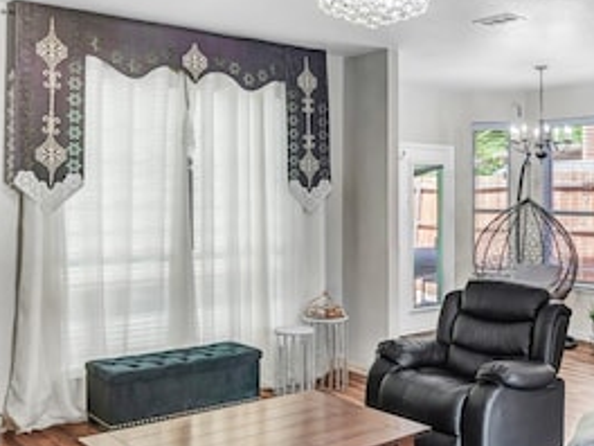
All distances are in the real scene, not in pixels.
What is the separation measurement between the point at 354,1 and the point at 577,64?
402cm

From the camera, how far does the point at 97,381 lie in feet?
14.4

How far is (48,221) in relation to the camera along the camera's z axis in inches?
175

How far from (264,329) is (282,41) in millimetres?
2157

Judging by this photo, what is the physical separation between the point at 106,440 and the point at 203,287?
2185 millimetres

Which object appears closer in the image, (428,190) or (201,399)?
(201,399)

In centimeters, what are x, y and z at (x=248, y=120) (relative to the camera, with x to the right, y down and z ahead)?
(-35, -76, 527)

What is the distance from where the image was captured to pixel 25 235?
14.4ft

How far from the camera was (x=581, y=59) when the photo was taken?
18.9 feet

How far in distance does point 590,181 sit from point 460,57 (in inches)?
91.8

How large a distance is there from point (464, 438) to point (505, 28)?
2677 millimetres

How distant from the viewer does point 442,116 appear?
7.48 m

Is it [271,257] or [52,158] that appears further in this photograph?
[271,257]

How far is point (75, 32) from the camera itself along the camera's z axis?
175 inches

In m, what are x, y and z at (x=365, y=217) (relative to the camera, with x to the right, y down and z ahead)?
(0.55, -0.05, 5.68)

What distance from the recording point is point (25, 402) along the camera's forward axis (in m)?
4.43

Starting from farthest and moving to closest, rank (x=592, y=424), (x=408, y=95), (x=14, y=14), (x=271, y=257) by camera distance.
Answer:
(x=408, y=95), (x=271, y=257), (x=14, y=14), (x=592, y=424)

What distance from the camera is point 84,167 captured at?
4553mm

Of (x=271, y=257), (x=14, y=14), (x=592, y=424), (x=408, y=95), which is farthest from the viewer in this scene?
(x=408, y=95)

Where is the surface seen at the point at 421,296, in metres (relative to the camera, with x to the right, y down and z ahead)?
(1.33, 0.76, 7.57)

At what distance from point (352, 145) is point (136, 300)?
214cm

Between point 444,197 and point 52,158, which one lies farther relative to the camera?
point 444,197

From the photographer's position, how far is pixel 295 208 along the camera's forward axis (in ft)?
18.2
